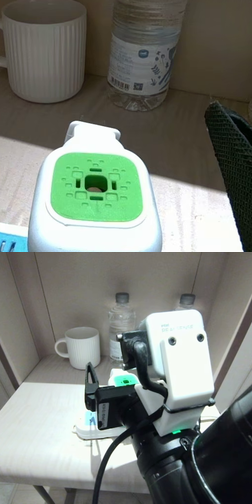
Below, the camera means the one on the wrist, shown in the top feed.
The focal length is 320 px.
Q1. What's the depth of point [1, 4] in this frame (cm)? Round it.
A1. Approximately 38 centimetres

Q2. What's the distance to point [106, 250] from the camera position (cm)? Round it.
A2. Approximately 10 centimetres

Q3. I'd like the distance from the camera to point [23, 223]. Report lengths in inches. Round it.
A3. Approximately 9 inches

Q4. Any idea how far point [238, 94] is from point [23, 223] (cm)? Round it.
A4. Approximately 29 centimetres

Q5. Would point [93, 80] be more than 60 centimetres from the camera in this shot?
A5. No

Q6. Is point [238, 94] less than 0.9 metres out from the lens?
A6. Yes

